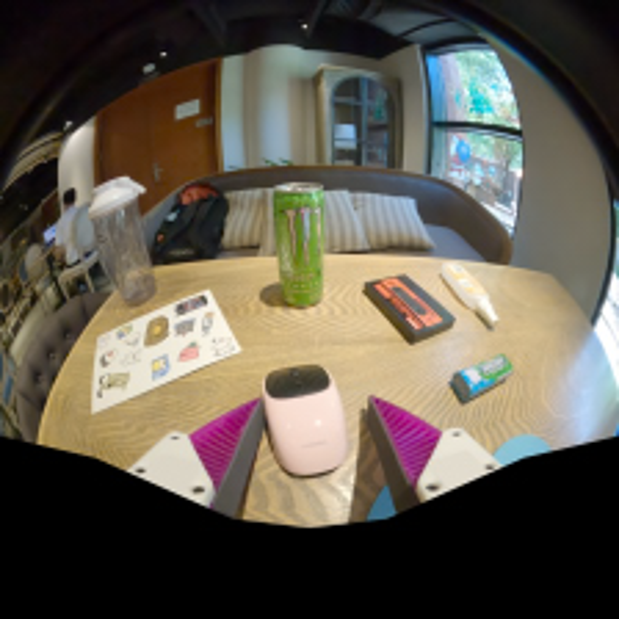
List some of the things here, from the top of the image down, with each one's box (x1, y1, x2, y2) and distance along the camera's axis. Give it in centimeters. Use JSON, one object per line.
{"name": "gray sofa", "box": [144, 166, 511, 265], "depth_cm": 110.7}
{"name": "clear plastic bottle", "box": [88, 177, 155, 307], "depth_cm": 23.8}
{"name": "green drink can", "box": [274, 182, 323, 307], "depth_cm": 24.1}
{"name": "striped pillow", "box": [221, 188, 265, 249], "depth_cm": 106.3}
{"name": "striped pillow", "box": [257, 188, 370, 257], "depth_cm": 98.9}
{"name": "striped pillow", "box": [351, 193, 434, 249], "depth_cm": 100.6}
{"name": "black backpack", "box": [152, 193, 229, 265], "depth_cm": 96.5}
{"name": "white glue bottle", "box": [442, 263, 497, 329], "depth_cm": 34.9}
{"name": "white sticker sheet", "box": [91, 290, 240, 415], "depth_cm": 27.8}
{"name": "pink electronic device", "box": [263, 365, 348, 475], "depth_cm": 14.9}

